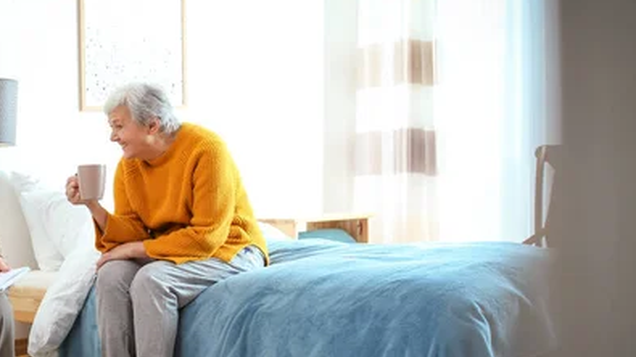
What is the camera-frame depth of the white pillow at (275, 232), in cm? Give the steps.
Edges: (259, 221), (289, 240)
Physical span parallel to the image plane ~ 13.4 cm
Span in pixels = sqrt((289 - 259)**2 + (240 - 221)**2) = 36 px
Focal length ~ 1100 px
Depth = focal length * physical span / span in pixels = 1100 * 13.4 / 36 = 409.4 cm
